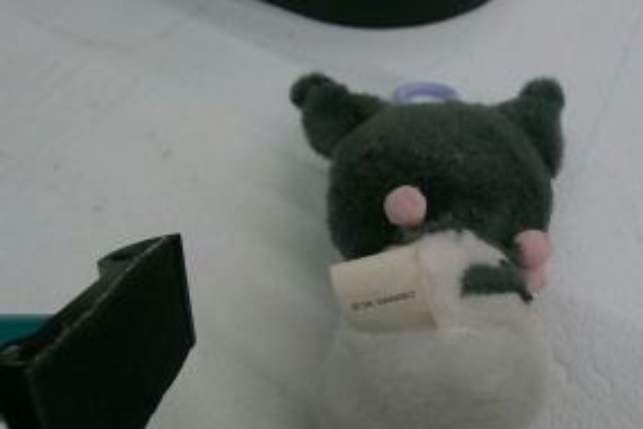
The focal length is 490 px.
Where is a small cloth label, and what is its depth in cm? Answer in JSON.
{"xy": [382, 292], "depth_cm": 9.5}
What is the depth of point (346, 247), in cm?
13.6
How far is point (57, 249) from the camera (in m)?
0.17
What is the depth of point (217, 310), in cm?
15.9
